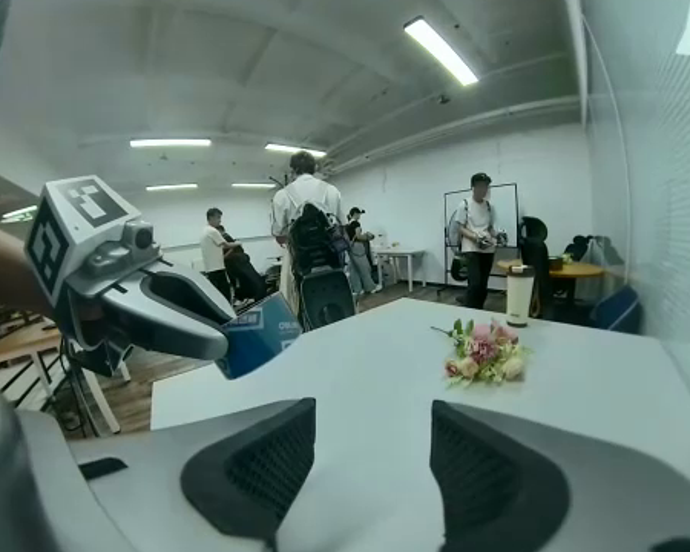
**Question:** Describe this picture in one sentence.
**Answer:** Grippers are held over a white table in a bright room, with several people standing in the background.

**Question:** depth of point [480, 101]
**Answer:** ~2.84 meters

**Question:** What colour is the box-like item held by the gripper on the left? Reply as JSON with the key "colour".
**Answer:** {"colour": "blue"}

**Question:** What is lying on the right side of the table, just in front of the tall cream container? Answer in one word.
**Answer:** Flowers

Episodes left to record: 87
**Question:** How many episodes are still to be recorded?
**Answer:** There are 87 episodes left to record.

